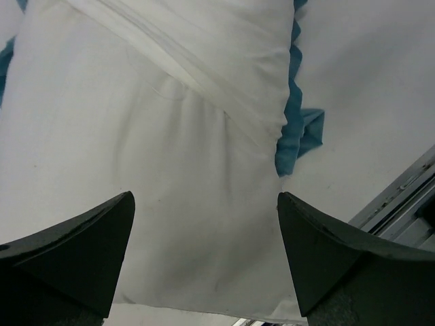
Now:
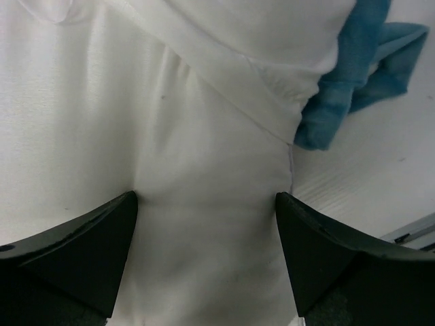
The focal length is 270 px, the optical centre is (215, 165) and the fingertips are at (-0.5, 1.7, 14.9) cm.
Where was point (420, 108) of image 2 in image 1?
[330, 155]
